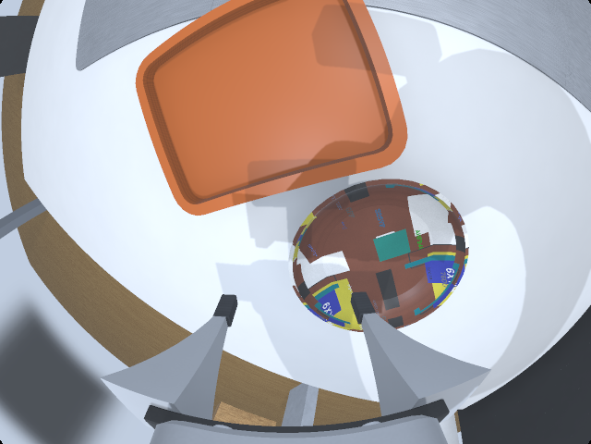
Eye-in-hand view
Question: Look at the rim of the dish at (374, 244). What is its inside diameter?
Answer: About 110 mm.

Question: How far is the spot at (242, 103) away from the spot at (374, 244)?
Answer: About 115 mm.

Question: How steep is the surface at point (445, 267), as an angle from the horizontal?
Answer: About 36°.

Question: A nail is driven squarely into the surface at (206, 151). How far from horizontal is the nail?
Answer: About 90°.

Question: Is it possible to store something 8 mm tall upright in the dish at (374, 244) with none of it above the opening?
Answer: Yes.

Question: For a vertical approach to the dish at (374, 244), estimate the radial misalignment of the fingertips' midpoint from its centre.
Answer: About 50 mm.

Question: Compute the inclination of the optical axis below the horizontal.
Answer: About 63°.

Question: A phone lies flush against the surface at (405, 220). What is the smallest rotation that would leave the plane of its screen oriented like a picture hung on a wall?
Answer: About 90°.

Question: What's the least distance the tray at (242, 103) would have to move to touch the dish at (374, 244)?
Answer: About 5 mm.

